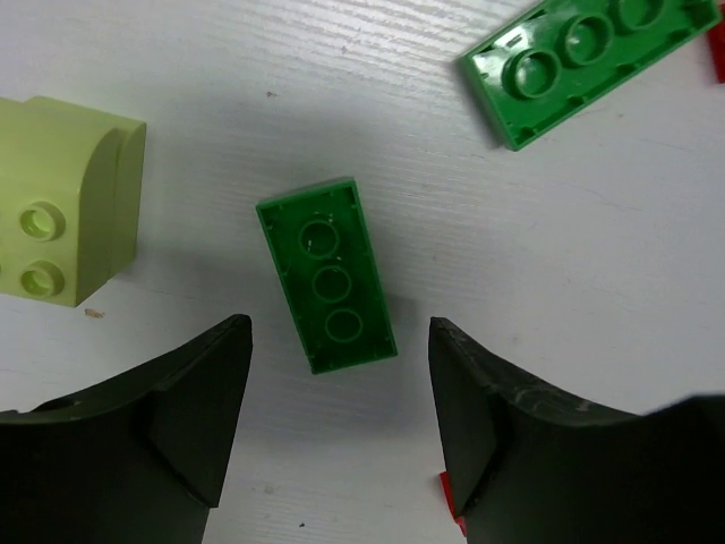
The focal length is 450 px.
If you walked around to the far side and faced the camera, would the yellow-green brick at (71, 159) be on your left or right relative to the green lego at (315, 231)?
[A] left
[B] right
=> [B]
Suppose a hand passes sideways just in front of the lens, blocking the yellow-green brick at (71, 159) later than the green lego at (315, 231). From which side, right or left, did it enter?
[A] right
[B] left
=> [A]
